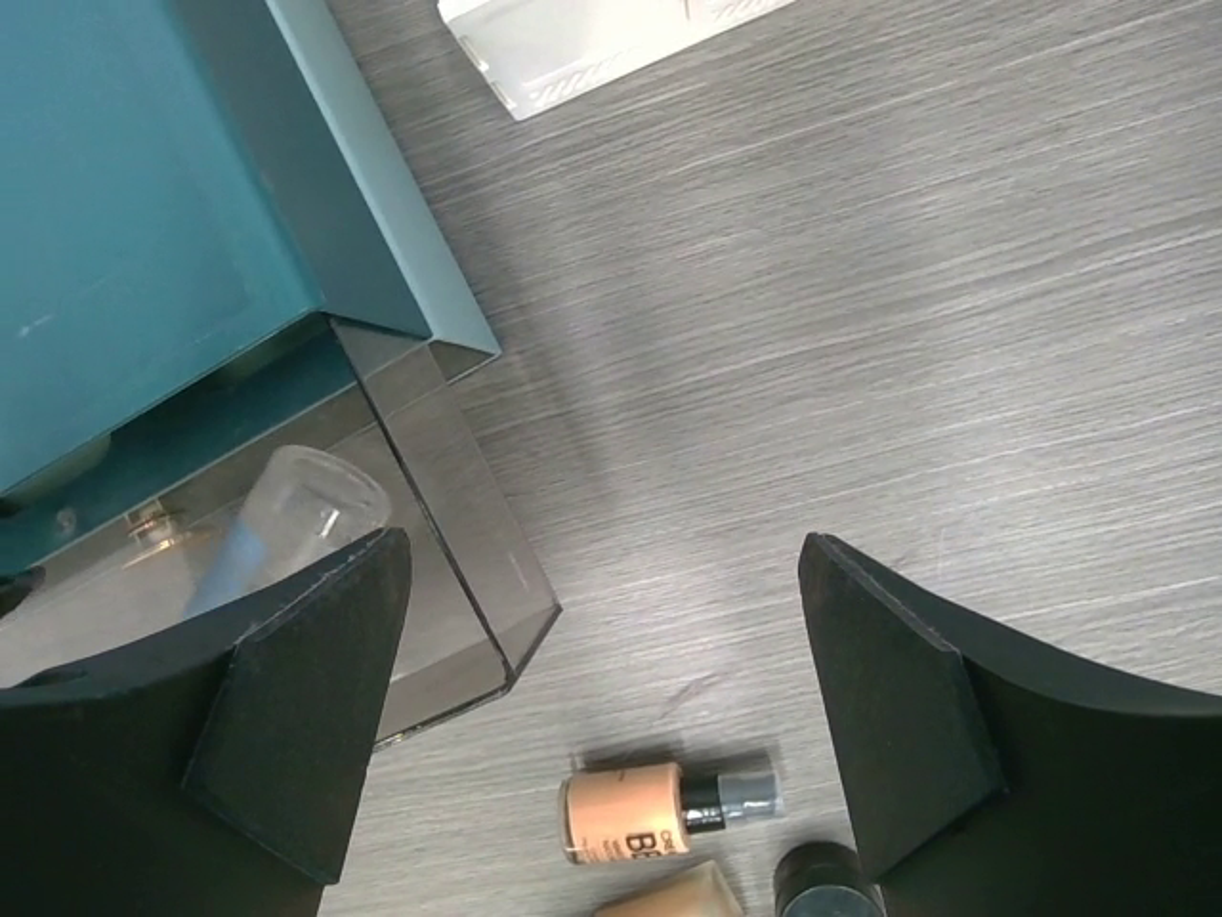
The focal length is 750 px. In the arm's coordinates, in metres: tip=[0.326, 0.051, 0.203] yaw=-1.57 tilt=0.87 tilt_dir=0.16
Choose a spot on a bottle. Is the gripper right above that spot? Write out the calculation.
Bottle: at (638, 812)
Where the gripper would land: (681, 489)
Offset right in the picture ≈ -0.014 m
Offset up in the picture ≈ -0.134 m
Picture right, in the arm's axes = (cos(yaw), sin(yaw)) = (cos(-1.57), sin(-1.57)) = (0.001, -1.000)
Picture up, in the arm's axes = (-sin(yaw), cos(yaw)) = (1.000, 0.001)
Move = offset right × picture right + offset up × picture up = -0.014 × (0.001, -1.000) + (-0.134) × (1.000, 0.001) = (-0.134, 0.014) m
Target = tip + move = (0.326, 0.051) + (-0.134, 0.014) = (0.192, 0.065) m
Distance to move = √((-0.134)² + 0.014²) = 0.135 m
Lined up (within 0.02 m)? 0.135 ≥ 0.02, so no
